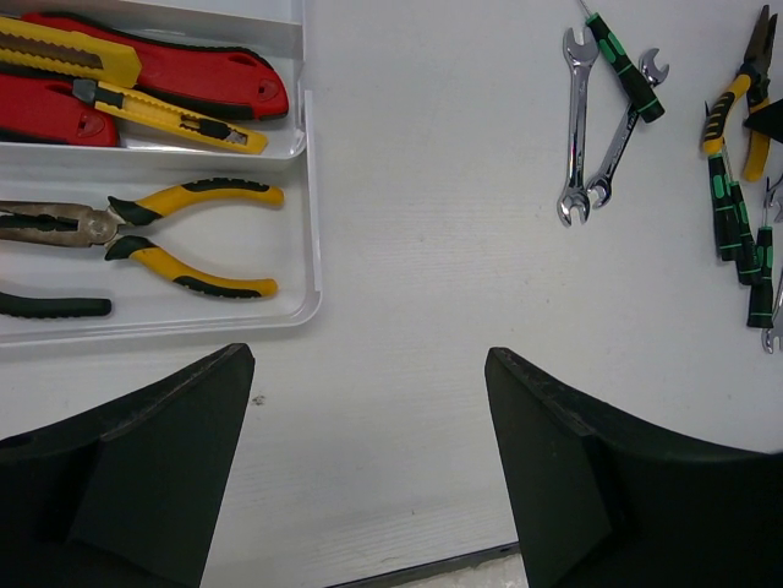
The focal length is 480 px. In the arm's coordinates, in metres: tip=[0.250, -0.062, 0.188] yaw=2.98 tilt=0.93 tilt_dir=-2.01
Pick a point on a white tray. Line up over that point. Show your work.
White tray: pixel (312, 245)
Where the gripper would land: (286, 326)
Offset right in the picture ≈ 0.012 m
Offset up in the picture ≈ 0.051 m
Picture right, in the arm's axes = (cos(yaw), sin(yaw)) = (cos(2.98), sin(2.98)) = (-0.987, 0.161)
Picture up, in the arm's axes = (-sin(yaw), cos(yaw)) = (-0.161, -0.987)
Move = offset right · picture right + offset up · picture up = 0.012 · (-0.987, 0.161) + 0.051 · (-0.161, -0.987) = (-0.020, -0.048) m
Goal = tip + move = (0.250, -0.062) + (-0.020, -0.048) = (0.230, -0.110) m
Length of the move = √((-0.020)² + (-0.048)²) = 0.052 m
Lined up before the move (within 0.02 m)? 0.052 ≥ 0.02, so no
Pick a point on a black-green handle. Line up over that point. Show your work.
Black-green handle: pixel (55, 304)
Where the gripper would land: (286, 326)
Offset right in the picture ≈ -0.127 m
Offset up in the picture ≈ 0.014 m
Picture right, in the arm's axes = (cos(yaw), sin(yaw)) = (cos(2.98), sin(2.98)) = (-0.987, 0.161)
Picture up, in the arm's axes = (-sin(yaw), cos(yaw)) = (-0.161, -0.987)
Move = offset right · picture right + offset up · picture up = -0.127 · (-0.987, 0.161) + 0.014 · (-0.161, -0.987) = (0.123, -0.034) m
Goal = tip + move = (0.250, -0.062) + (0.123, -0.034) = (0.373, -0.096) m
Length of the move = √(0.123² + (-0.034)²) = 0.128 m
Lined up before the move (within 0.02 m)? 0.128 ≥ 0.02, so no
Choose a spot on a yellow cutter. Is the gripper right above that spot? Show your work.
Yellow cutter: pixel (147, 104)
Where the gripper would land: (286, 326)
Offset right in the picture ≈ -0.080 m
Offset up in the picture ≈ 0.124 m
Picture right, in the arm's axes = (cos(yaw), sin(yaw)) = (cos(2.98), sin(2.98)) = (-0.987, 0.161)
Picture up, in the arm's axes = (-sin(yaw), cos(yaw)) = (-0.161, -0.987)
Move = offset right · picture right + offset up · picture up = -0.080 · (-0.987, 0.161) + 0.124 · (-0.161, -0.987) = (0.059, -0.135) m
Goal = tip + move = (0.250, -0.062) + (0.059, -0.135) = (0.309, -0.197) m
Length of the move = √(0.059² + (-0.135)²) = 0.147 m
Lined up (within 0.02 m)? 0.147 ≥ 0.02, so no
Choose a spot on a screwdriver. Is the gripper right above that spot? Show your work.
Screwdriver: pixel (624, 67)
Where the gripper would land: (286, 326)
Offset right in the picture ≈ 0.261 m
Offset up in the picture ≈ 0.205 m
Picture right, in the arm's axes = (cos(yaw), sin(yaw)) = (cos(2.98), sin(2.98)) = (-0.987, 0.161)
Picture up, in the arm's axes = (-sin(yaw), cos(yaw)) = (-0.161, -0.987)
Move = offset right · picture right + offset up · picture up = 0.261 · (-0.987, 0.161) + 0.205 · (-0.161, -0.987) = (-0.291, -0.160) m
Goal = tip + move = (0.250, -0.062) + (-0.291, -0.160) = (-0.041, -0.222) m
Length of the move = √((-0.291)² + (-0.160)²) = 0.332 m
Lined up (within 0.02 m)? 0.332 ≥ 0.02, so no
